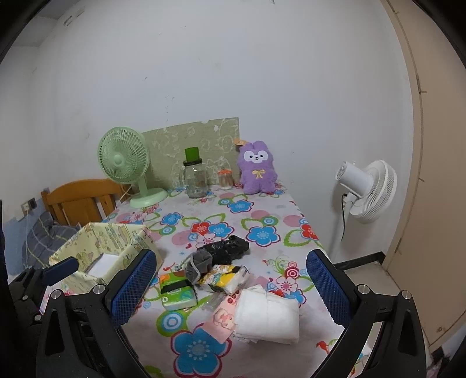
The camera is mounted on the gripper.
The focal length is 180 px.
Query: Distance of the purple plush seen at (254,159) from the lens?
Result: 65.7 cm
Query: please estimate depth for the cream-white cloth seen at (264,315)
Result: 19.2 cm
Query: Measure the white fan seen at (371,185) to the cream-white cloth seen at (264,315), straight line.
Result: 68.0 cm
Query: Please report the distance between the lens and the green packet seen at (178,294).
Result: 24.9 cm
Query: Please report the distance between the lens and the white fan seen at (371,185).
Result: 56.7 cm
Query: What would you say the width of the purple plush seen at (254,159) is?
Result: 12.4 cm
